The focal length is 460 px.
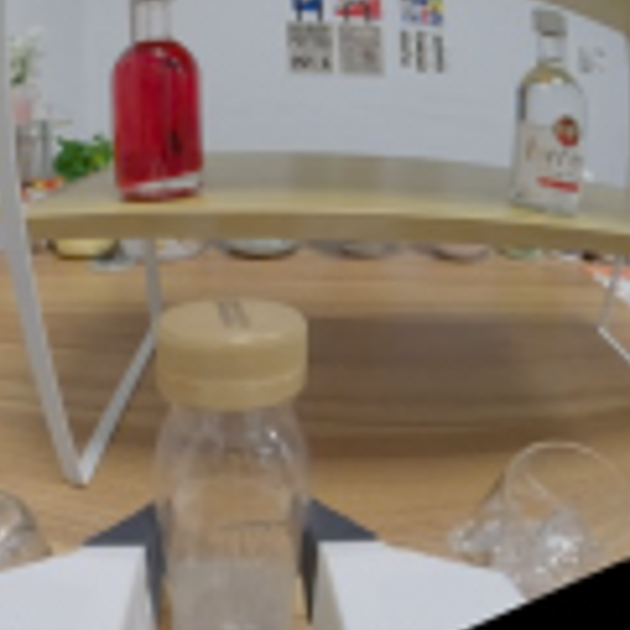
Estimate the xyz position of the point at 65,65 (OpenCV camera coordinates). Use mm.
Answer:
(-985, -1039, 1458)

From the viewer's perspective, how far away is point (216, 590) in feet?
0.33

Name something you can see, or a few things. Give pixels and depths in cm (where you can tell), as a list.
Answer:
- clear bottle (231, 481)
- two-tier wooden shelf (393, 195)
- empty glass cup (533, 512)
- red label (549, 137): 17.3 cm

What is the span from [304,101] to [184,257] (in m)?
1.49

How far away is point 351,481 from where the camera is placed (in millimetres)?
254

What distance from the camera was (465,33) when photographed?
1.70 m

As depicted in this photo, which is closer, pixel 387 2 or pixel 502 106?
pixel 387 2

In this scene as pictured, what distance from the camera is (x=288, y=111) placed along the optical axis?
1819 millimetres

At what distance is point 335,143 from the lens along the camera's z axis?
1895mm

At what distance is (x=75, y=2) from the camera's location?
4.701ft

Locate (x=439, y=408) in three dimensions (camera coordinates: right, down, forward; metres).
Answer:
(0.093, 0.068, 0.320)

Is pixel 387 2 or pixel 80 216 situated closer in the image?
pixel 80 216

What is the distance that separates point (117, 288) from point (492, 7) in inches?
83.67

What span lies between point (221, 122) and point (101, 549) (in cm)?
196.9

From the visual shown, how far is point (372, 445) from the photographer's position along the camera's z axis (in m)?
0.28

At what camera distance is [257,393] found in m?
0.10

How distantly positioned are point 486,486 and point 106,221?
252 millimetres

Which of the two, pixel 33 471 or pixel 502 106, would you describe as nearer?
pixel 33 471
